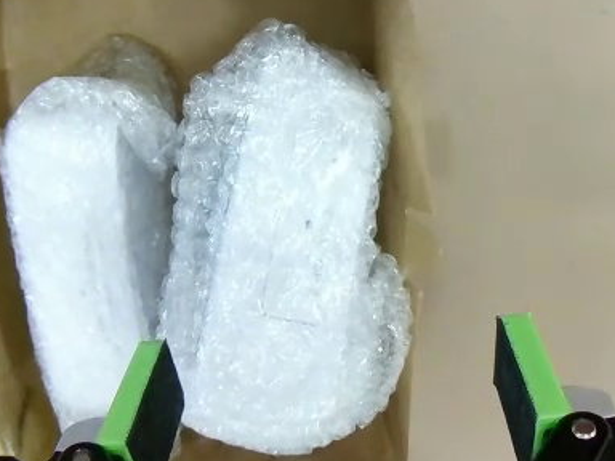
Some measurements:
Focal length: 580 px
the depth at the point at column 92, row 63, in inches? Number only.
9.4
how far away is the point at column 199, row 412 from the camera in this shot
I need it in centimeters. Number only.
20.5
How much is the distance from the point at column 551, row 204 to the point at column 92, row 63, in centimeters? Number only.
23.9
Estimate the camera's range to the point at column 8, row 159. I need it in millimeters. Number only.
198
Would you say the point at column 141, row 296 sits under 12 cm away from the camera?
no
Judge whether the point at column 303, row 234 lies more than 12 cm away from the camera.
yes
